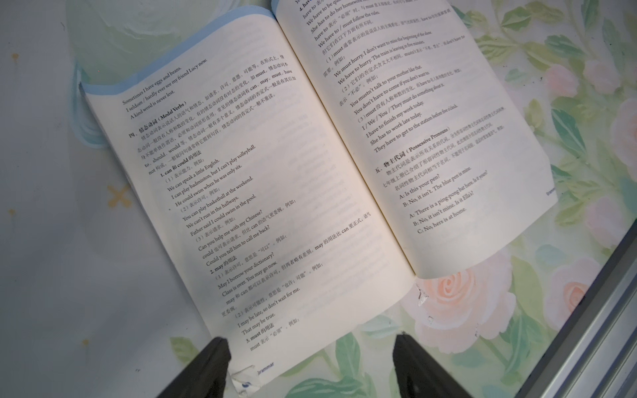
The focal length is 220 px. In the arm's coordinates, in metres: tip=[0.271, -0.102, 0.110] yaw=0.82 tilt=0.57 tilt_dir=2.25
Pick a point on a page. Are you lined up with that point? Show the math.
Page: at (262, 209)
Going straight down, the gripper lands at: (303, 283)
Error right in the image: about -0.035 m
Error up in the image: about 0.059 m
Image right, in the arm's axes = (cos(yaw), sin(yaw)) = (cos(0.82), sin(0.82)) = (0.682, 0.731)
Image up, in the arm's axes = (-sin(yaw), cos(yaw)) = (-0.731, 0.682)
Move = error right * image right + error up * image up = -0.035 * (0.682, 0.731) + 0.059 * (-0.731, 0.682) = (-0.067, 0.015) m
New position = tip + move = (0.271, -0.102) + (-0.067, 0.015) = (0.204, -0.087) m
Length of the move = sqrt((-0.067)^2 + 0.015^2) = 0.069 m
Lined up (within 0.02 m)? 0.069 >= 0.02, so no
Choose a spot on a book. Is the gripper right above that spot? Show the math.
Book: at (330, 154)
Going straight down, the gripper lands at: (303, 283)
Error right in the image: about 0.024 m
Error up in the image: about 0.103 m
Image right, in the arm's axes = (cos(yaw), sin(yaw)) = (cos(0.82), sin(0.82)) = (0.682, 0.731)
Image up, in the arm's axes = (-sin(yaw), cos(yaw)) = (-0.731, 0.682)
Move = error right * image right + error up * image up = 0.024 * (0.682, 0.731) + 0.103 * (-0.731, 0.682) = (-0.059, 0.088) m
New position = tip + move = (0.271, -0.102) + (-0.059, 0.088) = (0.212, -0.014) m
Length of the move = sqrt((-0.059)^2 + 0.088^2) = 0.106 m
Lined up (within 0.02 m)? 0.106 >= 0.02, so no
